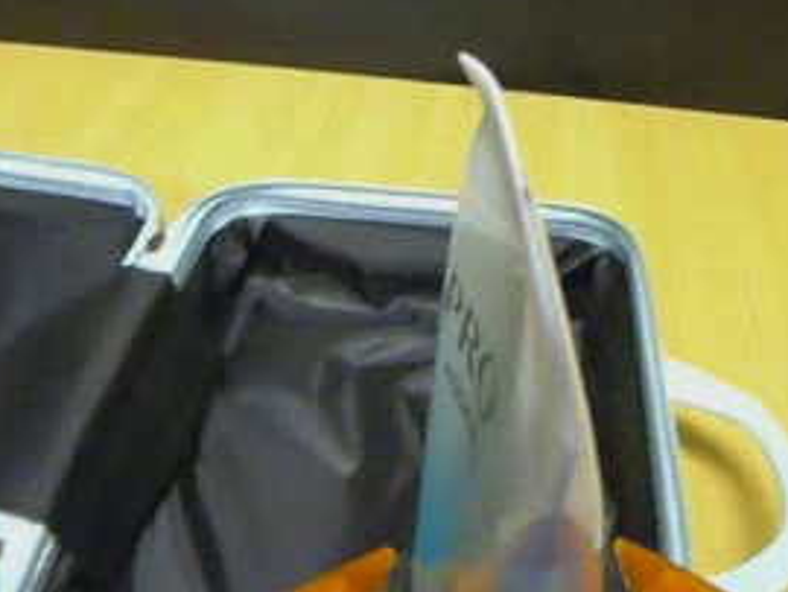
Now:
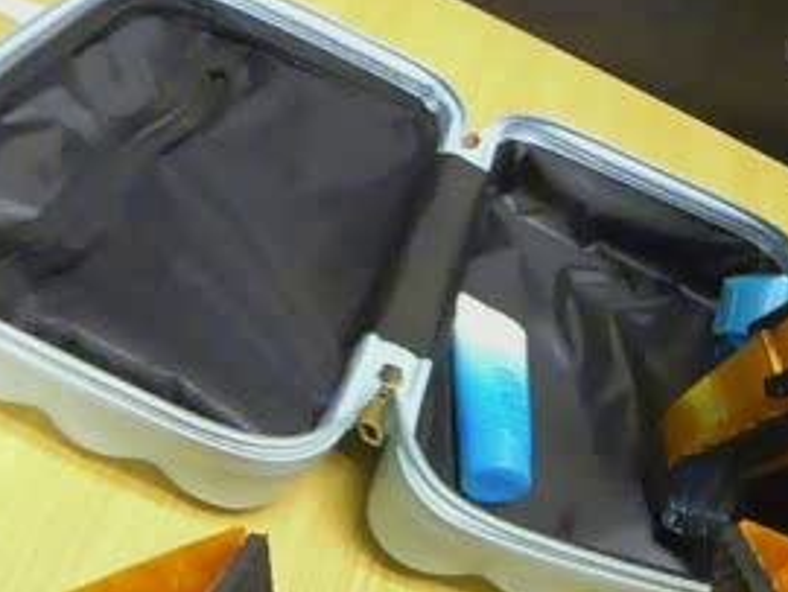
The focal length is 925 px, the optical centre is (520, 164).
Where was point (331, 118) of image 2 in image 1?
[33, 261]
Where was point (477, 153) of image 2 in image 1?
[161, 254]
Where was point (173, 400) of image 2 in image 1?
out of view
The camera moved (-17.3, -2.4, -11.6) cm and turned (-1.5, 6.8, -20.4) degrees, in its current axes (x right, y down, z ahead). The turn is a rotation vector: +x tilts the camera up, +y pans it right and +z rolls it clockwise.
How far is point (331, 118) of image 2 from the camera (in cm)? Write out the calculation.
Match in image 1: (33, 261)
Lens distortion: too large to triangulate
Depth by eye ~ 47.5 cm
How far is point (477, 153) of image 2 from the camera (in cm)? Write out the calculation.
Match in image 1: (161, 254)
Lens distortion: too large to triangulate
Depth by eye ~ 46.7 cm
